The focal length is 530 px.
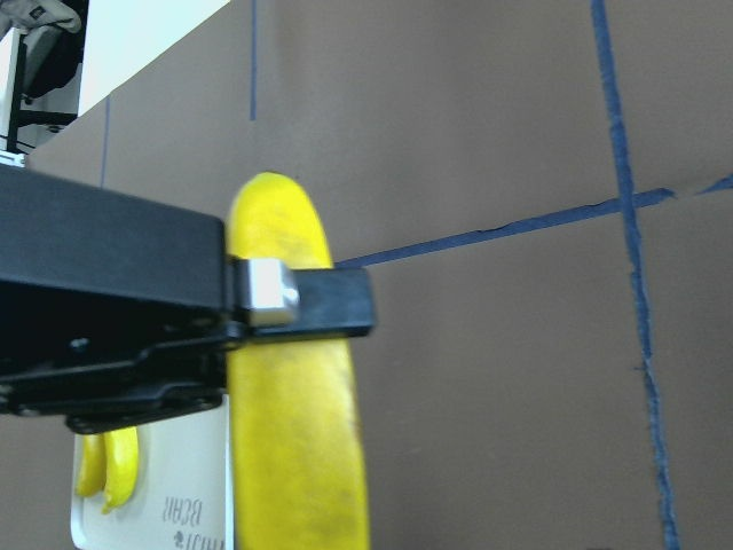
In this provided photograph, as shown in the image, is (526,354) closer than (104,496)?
Yes

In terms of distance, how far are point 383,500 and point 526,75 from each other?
0.37 metres

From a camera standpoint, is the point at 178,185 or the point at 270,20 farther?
the point at 178,185

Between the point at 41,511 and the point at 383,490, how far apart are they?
0.72 metres

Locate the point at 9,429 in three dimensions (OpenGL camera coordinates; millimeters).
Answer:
(-689, -300, -1014)

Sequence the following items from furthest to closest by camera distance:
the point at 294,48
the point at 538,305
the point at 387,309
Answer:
the point at 294,48, the point at 387,309, the point at 538,305

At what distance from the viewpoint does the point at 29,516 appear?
0.90m

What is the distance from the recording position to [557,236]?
38.6 cm

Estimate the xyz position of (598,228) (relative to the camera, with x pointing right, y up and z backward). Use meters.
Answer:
(0.160, 0.031, -0.367)

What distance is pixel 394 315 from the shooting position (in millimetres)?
469

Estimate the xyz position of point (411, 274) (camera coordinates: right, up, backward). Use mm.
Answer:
(38, -1, -464)

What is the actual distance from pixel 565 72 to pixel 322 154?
0.834 ft

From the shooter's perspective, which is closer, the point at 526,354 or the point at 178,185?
the point at 526,354

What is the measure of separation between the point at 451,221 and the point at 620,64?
16.6 centimetres

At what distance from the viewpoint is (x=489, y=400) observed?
402 millimetres

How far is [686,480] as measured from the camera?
31.5 centimetres

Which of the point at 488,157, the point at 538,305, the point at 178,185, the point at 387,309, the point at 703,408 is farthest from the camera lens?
the point at 178,185

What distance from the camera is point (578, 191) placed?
0.38m

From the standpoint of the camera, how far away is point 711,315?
1.046ft

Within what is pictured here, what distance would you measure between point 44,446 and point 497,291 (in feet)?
2.83

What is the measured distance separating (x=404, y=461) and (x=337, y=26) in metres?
0.45

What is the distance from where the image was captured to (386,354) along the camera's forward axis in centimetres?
46.9

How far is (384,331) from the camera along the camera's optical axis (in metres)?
0.47
